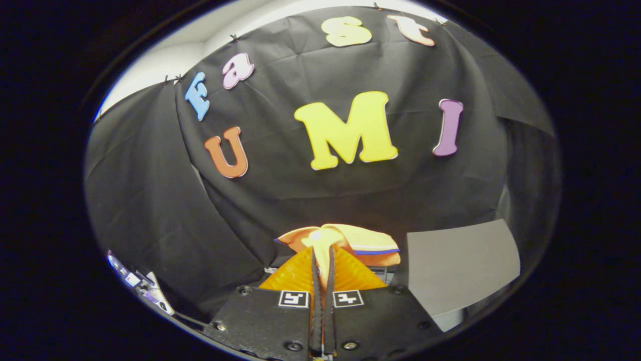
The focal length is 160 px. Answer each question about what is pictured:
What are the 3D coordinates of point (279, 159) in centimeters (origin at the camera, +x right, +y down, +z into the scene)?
(-21.7, -12.3, 73.5)

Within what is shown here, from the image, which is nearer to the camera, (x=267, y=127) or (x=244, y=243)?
(x=267, y=127)

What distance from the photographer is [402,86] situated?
45.3 cm

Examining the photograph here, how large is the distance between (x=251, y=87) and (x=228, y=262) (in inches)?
53.85

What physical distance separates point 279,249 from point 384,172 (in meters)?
1.022

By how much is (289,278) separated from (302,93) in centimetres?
67.3

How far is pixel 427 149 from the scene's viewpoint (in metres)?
0.567

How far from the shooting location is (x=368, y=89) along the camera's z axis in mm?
493

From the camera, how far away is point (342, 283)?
0.079 m

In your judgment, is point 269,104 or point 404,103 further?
point 269,104

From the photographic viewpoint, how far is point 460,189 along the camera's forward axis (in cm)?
60.6

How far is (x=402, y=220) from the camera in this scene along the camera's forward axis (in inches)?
30.20

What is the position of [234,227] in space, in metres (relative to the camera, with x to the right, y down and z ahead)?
(-0.687, 0.396, 1.039)

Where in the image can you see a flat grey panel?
(458, 266)

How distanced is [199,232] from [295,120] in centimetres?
102.4

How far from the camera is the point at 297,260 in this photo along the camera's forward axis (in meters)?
0.108

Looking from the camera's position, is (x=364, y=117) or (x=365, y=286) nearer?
(x=365, y=286)

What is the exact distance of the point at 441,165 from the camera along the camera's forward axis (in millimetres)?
591
